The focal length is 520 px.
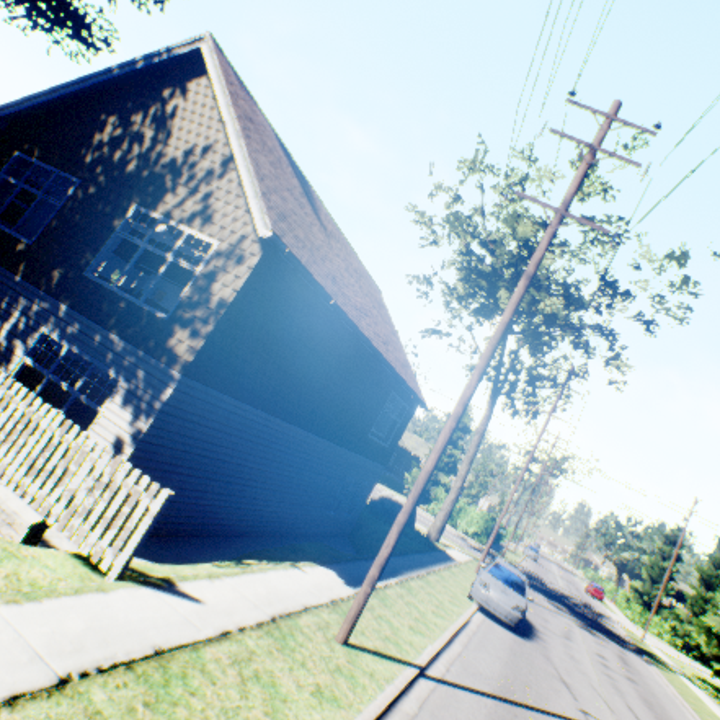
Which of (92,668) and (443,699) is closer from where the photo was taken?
(92,668)

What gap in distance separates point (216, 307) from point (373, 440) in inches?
470

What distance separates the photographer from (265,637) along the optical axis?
25.9 feet

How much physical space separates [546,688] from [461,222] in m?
23.7

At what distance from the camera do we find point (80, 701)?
16.3ft

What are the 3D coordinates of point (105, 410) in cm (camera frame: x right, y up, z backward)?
(-516, -100, -1148)

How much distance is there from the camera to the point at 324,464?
61.8 ft

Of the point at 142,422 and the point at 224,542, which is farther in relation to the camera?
the point at 224,542

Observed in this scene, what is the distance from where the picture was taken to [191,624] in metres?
7.22

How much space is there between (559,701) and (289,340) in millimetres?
11072

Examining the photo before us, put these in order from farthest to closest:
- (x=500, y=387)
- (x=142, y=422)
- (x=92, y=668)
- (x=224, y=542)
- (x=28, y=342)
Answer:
(x=500, y=387)
(x=224, y=542)
(x=28, y=342)
(x=142, y=422)
(x=92, y=668)

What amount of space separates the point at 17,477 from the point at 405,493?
53.6 m

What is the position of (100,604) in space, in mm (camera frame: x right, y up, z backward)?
(-2941, -2798, -6593)

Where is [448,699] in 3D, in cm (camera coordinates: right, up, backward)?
(160, -592, -945)

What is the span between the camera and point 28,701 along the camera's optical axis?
470 cm

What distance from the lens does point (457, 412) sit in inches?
376

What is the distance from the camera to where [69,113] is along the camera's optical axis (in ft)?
50.0

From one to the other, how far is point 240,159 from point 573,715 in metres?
15.0

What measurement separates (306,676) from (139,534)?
2923 mm

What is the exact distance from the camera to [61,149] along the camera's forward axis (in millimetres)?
14799

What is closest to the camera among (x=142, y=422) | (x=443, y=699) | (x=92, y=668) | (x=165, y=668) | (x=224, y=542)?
(x=92, y=668)

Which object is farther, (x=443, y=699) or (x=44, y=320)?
(x=44, y=320)

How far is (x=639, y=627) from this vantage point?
53552 mm
